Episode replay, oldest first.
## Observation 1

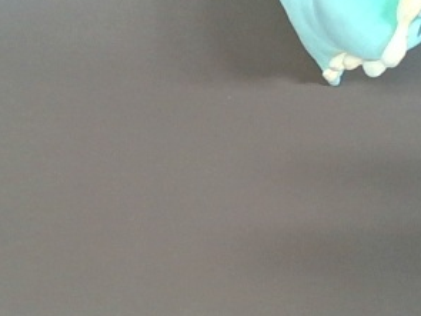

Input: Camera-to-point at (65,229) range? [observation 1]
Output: Around 56.1 cm.
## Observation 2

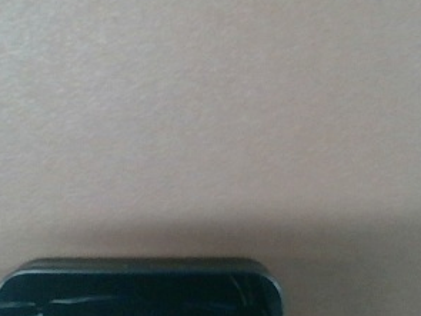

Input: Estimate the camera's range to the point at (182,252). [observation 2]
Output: Around 15.4 cm.
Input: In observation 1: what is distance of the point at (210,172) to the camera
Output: Around 54.9 cm.
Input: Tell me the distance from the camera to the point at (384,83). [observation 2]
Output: Around 15.8 cm.
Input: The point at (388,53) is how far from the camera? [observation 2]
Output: Around 15.8 cm.
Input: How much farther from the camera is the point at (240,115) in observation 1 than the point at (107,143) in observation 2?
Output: 38.4 cm.
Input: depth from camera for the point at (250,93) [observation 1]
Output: Around 53.1 cm.
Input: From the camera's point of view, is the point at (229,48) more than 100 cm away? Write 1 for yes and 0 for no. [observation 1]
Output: 0
